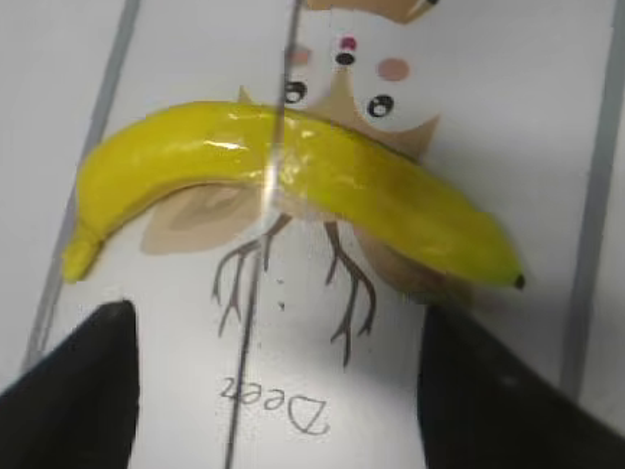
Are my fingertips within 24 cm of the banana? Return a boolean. True
